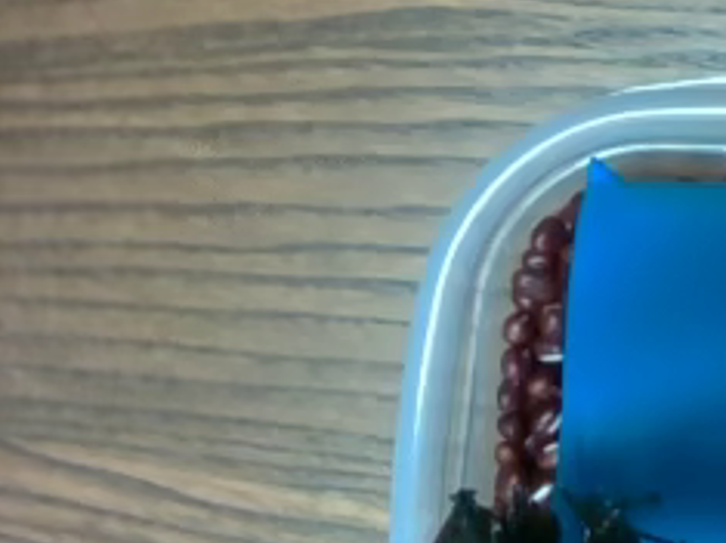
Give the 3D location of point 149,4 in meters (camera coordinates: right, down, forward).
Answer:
(-0.052, -0.068, 0.263)

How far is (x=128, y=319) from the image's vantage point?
0.266m

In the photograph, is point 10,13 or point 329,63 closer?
point 329,63

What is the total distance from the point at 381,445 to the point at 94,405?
75 mm

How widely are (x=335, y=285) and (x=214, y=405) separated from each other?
0.139 feet

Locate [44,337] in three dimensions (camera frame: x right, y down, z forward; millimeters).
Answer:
(-78, 16, 275)

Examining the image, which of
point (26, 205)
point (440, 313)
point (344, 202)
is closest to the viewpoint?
point (440, 313)

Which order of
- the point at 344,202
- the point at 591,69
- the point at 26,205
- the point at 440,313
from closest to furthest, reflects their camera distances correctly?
the point at 440,313
the point at 591,69
the point at 344,202
the point at 26,205

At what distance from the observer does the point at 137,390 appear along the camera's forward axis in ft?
0.870

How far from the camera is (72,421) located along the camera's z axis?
272 mm

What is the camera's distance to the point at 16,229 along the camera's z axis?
0.910ft

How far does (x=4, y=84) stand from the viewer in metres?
0.279

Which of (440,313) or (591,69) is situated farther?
(591,69)

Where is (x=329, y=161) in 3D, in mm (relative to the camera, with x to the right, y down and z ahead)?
(-7, -27, 246)

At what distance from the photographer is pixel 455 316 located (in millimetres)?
164

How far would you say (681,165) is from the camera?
15.8cm

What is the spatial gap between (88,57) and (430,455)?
15.7 centimetres

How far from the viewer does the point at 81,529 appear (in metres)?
0.271

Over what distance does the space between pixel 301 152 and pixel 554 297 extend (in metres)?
0.095

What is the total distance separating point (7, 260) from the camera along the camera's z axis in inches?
10.96

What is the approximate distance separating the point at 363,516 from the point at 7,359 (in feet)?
0.333

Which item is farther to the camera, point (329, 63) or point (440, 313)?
point (329, 63)
